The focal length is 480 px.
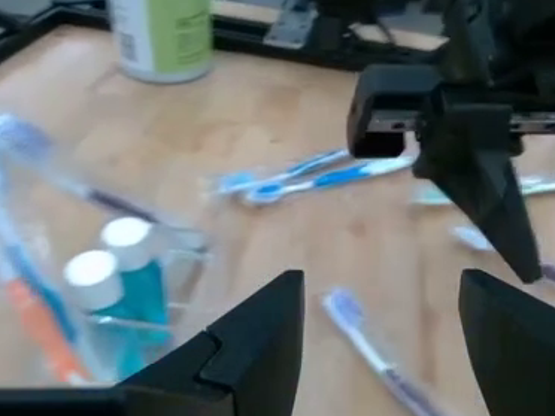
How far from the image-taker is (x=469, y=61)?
225 millimetres

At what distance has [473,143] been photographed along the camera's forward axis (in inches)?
8.00

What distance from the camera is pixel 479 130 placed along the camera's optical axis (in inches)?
7.88

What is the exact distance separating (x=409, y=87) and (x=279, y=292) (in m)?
0.142

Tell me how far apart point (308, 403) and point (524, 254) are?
0.168 metres

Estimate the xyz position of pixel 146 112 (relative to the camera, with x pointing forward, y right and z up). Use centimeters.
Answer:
(53.4, -13.7, 10.2)

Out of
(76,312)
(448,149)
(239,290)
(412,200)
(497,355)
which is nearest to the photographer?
(497,355)

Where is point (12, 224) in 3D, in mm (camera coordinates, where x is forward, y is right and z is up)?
(226, -115, -7)

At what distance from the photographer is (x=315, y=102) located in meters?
0.570

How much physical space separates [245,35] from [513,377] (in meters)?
0.643

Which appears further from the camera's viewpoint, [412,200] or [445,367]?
[412,200]

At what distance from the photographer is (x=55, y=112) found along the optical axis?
523 mm

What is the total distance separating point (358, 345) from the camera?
0.324 meters

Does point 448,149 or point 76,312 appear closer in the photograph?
point 448,149

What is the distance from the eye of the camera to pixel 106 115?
52.4 centimetres

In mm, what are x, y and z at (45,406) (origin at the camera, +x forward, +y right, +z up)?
(38, -17, -15)

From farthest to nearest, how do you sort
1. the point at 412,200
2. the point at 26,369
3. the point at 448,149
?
1. the point at 412,200
2. the point at 26,369
3. the point at 448,149

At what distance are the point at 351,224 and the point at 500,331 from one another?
338 millimetres

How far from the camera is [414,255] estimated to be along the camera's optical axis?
392 millimetres

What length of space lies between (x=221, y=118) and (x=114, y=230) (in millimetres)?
284

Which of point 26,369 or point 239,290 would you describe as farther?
point 239,290

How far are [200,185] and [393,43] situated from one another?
0.354m

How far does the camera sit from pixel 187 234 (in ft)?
1.317
